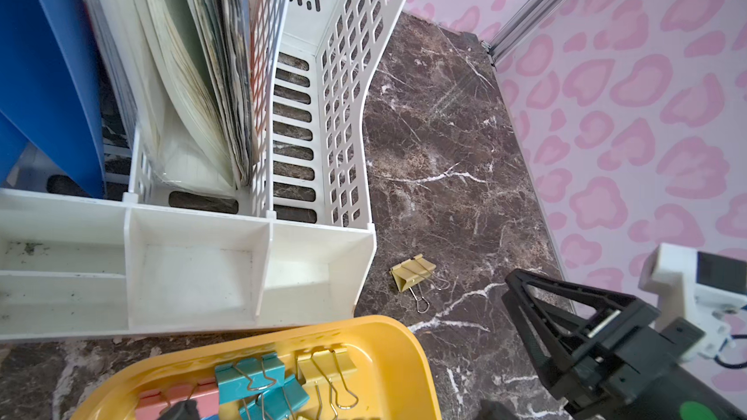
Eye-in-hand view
To centre the tall cream file organiser at (x=243, y=277) by extending the frame, which side should I extend, right or left?

left

Which way does the tall cream file organiser at (x=243, y=277) travel if it's shoved outward, away from the photo's middle, right or left?

left

